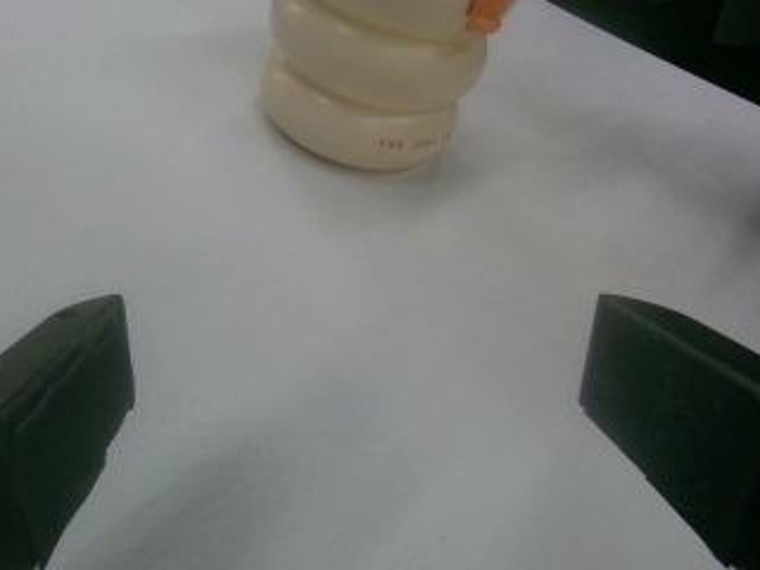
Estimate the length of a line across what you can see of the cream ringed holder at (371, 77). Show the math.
True size: about 9.5 cm
Edge pixels: (262, 85), (471, 85)
Apparent size = 471 - 262 = 209 px
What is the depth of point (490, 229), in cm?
24.3
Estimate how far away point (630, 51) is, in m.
0.487
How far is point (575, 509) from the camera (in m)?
0.156
